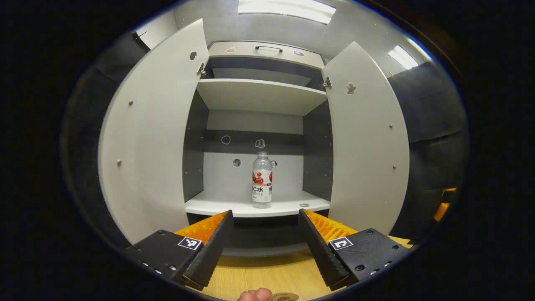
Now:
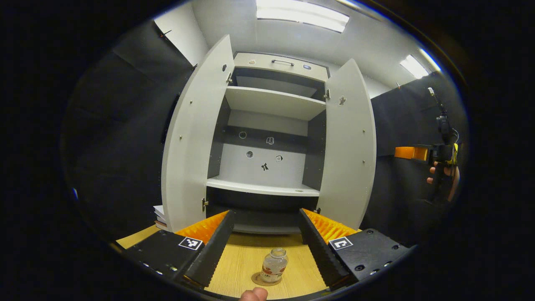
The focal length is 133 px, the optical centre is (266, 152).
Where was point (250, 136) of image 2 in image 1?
[235, 140]
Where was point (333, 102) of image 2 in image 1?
[336, 91]
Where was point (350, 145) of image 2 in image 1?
[370, 146]
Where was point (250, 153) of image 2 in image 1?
[237, 161]
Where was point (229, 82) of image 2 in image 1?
[201, 75]
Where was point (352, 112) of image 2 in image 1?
[367, 102]
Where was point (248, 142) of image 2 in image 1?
[234, 148]
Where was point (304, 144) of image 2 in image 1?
[301, 143]
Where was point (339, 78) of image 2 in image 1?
[342, 63]
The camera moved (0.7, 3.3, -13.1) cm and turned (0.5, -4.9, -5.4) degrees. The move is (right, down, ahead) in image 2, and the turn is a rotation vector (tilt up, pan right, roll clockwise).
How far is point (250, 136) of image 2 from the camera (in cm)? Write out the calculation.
Match in image 1: (235, 140)
Lens distortion: small
Corrected for the turn = (235, 140) rotated by (-0.5, 4.9, 5.4) degrees = (248, 139)
Disparity in y = 139 - 136 = 3 px, too small to triangulate
Estimated depth ≈ 71.1 cm
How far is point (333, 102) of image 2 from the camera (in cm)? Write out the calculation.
Match in image 1: (336, 91)
Lens distortion: too large to triangulate
Estimated depth ≈ 46.0 cm
